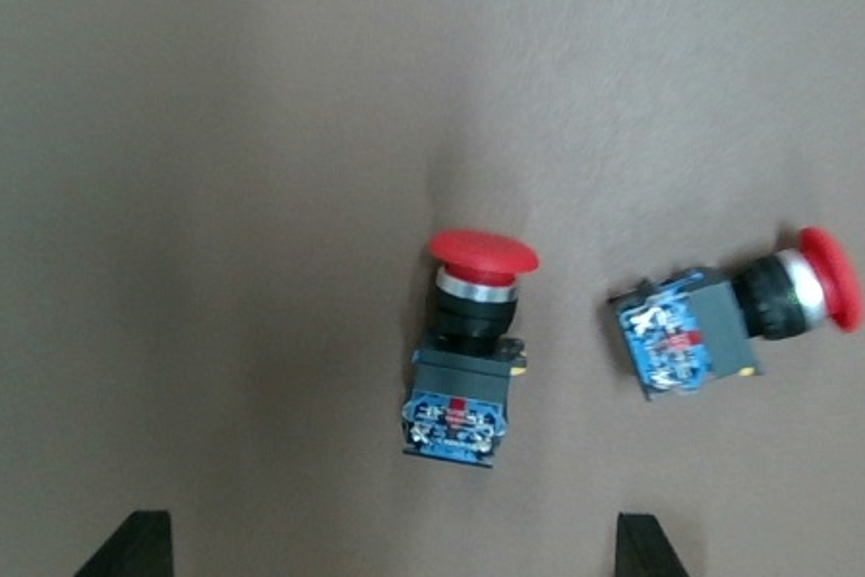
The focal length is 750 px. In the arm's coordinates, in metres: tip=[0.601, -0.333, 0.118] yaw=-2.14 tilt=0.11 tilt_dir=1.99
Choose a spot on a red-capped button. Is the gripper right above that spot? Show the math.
Red-capped button: pixel (478, 256)
Going straight down, the gripper lands at: (429, 380)
Offset right in the image ≈ 0.017 m
Offset up in the image ≈ 0.043 m
Image right, in the arm's axes = (cos(yaw), sin(yaw)) = (cos(-2.14), sin(-2.14)) = (-0.539, -0.842)
Image up, in the arm's axes = (-sin(yaw), cos(yaw)) = (0.842, -0.539)
Move = offset right × image right + offset up × image up = 0.017 × (-0.539, -0.842) + 0.043 × (0.842, -0.539) = (0.027, -0.037) m
Target = tip + move = (0.601, -0.333) + (0.027, -0.037) = (0.628, -0.370) m
Length of the move = √(0.027² + (-0.037)²) = 0.046 m
Lined up (within 0.02 m)? 0.046 ≥ 0.02, so no
